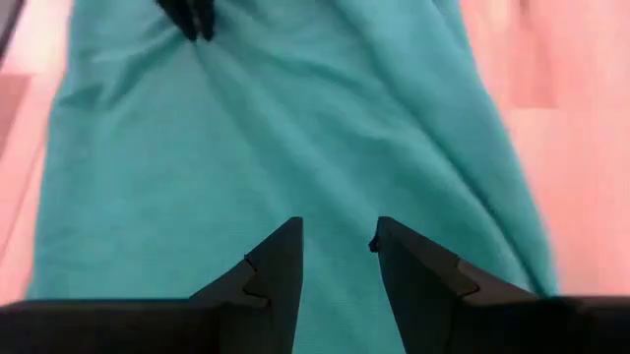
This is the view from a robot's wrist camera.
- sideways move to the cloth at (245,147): left: 57 mm
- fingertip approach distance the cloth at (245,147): 115 mm
